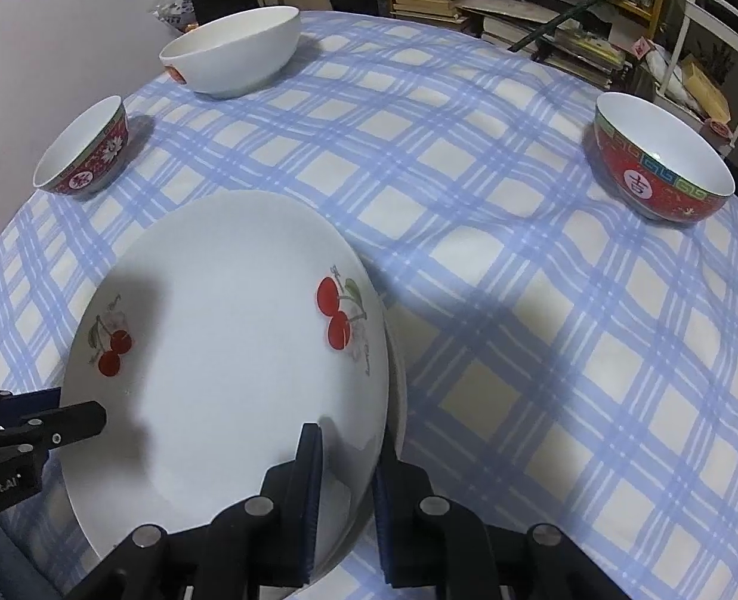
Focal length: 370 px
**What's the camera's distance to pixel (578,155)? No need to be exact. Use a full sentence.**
The distance between the camera and pixel (578,155) comes out to 0.22 metres.

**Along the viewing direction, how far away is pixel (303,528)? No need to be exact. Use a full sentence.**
The camera sees pixel (303,528) at a depth of 0.07 metres.

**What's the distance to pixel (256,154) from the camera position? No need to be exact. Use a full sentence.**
Pixel (256,154) sits 0.24 metres from the camera.

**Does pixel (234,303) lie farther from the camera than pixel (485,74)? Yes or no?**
no

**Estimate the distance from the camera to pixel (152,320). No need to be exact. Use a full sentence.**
The camera is separated from pixel (152,320) by 0.18 metres.

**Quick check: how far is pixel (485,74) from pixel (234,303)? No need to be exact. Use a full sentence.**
From pixel (485,74) to pixel (234,303) it is 0.27 metres.

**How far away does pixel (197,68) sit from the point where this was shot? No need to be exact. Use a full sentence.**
Pixel (197,68) sits 0.24 metres from the camera.

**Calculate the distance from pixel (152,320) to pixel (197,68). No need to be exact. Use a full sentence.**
The 3D distance between pixel (152,320) and pixel (197,68) comes to 0.22 metres.

